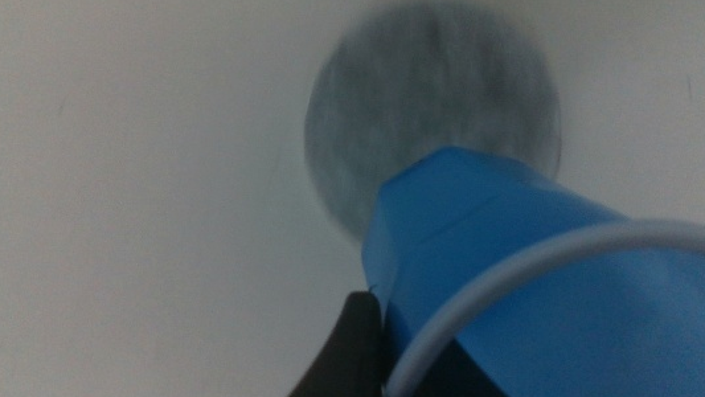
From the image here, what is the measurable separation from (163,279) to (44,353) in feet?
0.166

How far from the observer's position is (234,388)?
22.5 cm

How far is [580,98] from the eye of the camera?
0.213 m

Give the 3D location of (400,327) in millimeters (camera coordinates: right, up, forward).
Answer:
(8, -22, 100)

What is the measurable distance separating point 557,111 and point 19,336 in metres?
0.209

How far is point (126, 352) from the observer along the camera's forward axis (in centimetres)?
22.2

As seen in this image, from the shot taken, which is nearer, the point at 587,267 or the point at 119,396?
the point at 587,267

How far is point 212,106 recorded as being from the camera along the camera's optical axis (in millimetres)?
211

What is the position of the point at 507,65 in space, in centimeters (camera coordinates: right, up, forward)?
(5.5, 4.7, 20.9)

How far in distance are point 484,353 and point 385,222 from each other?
2.28 inches

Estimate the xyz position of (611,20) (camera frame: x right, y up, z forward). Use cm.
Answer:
(9.2, 6.3, 20.9)

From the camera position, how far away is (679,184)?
218 mm

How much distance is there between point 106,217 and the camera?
21.5 cm

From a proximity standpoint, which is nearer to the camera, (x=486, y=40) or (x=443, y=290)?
(x=443, y=290)

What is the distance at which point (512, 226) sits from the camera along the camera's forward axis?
19.7cm

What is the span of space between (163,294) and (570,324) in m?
0.140

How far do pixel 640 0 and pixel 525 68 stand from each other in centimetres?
4.7

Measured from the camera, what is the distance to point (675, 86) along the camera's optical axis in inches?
8.38

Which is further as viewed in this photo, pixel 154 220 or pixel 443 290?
pixel 154 220

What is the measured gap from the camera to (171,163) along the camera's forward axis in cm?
21.3

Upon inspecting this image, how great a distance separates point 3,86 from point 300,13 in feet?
0.342
